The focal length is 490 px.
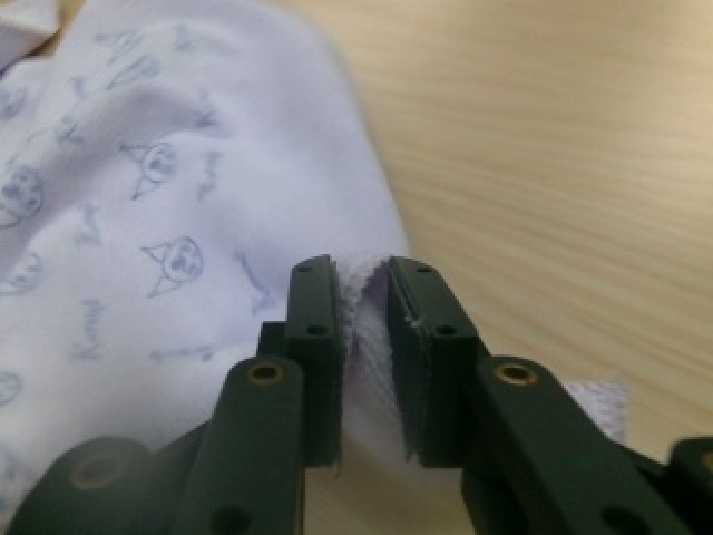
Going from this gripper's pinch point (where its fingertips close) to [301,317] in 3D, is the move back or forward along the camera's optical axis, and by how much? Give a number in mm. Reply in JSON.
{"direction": "back", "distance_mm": 32}

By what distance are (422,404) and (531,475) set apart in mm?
25

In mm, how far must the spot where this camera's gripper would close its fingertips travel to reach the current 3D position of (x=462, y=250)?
76

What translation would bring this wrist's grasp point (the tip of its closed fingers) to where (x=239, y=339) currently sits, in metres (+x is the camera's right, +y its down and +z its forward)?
(-0.033, 0.014, 0.024)

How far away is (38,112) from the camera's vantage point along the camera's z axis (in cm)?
21.0

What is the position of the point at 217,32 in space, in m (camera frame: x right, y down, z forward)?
(-0.064, -0.108, 0.216)

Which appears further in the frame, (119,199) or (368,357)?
(119,199)

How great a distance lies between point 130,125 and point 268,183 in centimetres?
7.0

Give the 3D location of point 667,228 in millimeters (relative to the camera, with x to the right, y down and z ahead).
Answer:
(108, -14, 178)

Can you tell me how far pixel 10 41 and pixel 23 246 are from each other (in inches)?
6.45

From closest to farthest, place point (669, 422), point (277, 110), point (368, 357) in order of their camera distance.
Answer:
point (368, 357) < point (669, 422) < point (277, 110)

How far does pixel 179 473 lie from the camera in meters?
0.056

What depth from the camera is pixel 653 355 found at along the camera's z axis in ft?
0.504

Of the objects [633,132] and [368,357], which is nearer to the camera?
[368,357]

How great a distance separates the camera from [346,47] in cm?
24.9

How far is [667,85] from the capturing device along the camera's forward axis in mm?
217

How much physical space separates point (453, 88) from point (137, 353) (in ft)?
0.583

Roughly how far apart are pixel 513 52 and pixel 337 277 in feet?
0.613

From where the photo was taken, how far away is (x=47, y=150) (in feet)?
0.594

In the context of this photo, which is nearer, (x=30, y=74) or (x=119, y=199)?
(x=119, y=199)

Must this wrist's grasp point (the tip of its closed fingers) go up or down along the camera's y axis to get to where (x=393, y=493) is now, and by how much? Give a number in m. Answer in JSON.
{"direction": "down", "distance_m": 0.057}

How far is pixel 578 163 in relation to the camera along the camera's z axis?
0.197 meters

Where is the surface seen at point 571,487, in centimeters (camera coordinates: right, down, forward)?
(2.1, 2.2, 5.0)

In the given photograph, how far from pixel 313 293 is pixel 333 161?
0.311ft

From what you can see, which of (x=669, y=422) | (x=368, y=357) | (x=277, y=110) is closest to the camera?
(x=368, y=357)

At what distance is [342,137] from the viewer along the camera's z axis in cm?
17.8

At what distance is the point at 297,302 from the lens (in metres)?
0.085
